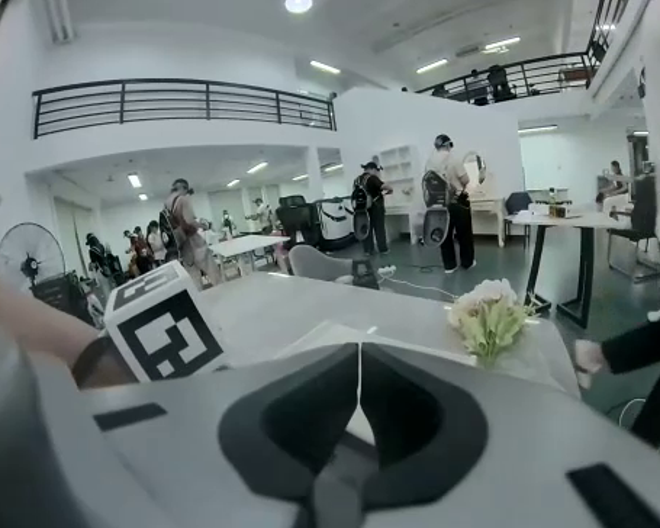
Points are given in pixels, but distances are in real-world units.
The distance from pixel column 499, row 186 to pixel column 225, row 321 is 4.11 m.
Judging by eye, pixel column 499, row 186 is 2.86 m from the camera.
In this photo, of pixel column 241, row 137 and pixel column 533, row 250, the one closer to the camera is pixel column 533, row 250.
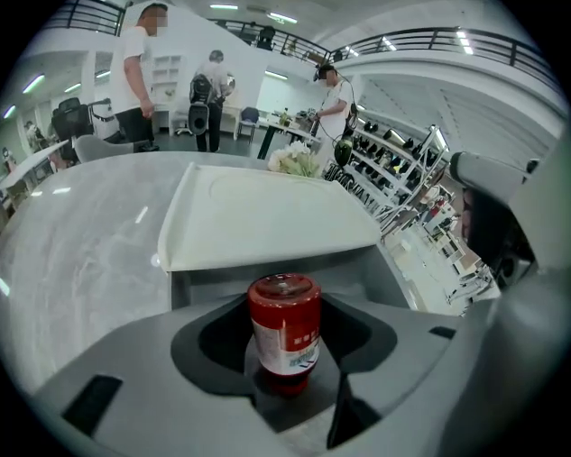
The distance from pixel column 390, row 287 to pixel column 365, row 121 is 3.90 m.
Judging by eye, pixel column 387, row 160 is 2.16 m from the camera.
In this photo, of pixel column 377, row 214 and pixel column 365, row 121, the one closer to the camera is pixel column 377, row 214.
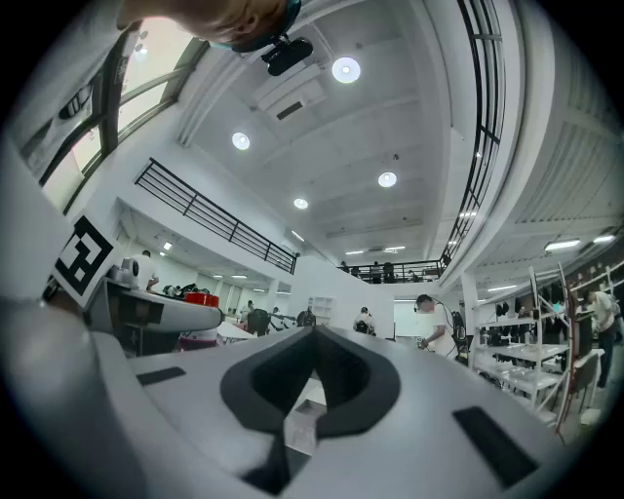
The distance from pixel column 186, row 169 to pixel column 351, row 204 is 6.33 m.
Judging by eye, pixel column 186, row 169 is 3.32 m from the camera.
